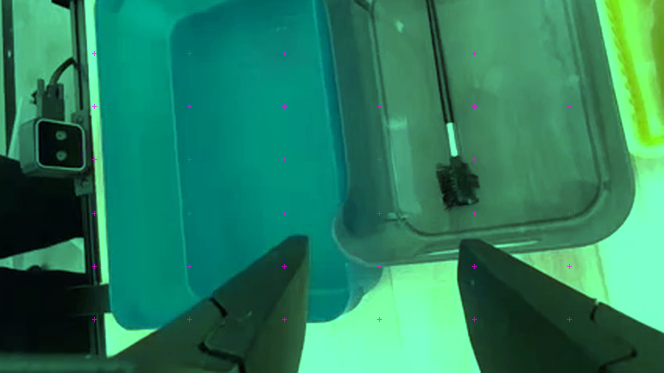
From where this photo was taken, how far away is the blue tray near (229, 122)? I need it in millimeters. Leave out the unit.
399

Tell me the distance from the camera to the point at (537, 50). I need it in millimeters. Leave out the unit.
293

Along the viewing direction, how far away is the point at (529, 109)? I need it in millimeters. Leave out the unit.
294

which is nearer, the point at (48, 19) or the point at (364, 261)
point at (364, 261)

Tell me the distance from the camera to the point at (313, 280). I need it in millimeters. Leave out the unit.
353

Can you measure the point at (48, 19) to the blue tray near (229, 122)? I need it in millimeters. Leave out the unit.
1930

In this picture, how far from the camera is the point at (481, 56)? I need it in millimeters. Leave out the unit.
308

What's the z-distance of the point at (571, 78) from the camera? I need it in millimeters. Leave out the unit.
284

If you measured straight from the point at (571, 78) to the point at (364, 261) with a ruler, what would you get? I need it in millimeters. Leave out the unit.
160

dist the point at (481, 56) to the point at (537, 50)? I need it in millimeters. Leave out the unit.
32

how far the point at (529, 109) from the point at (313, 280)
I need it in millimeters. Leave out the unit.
180

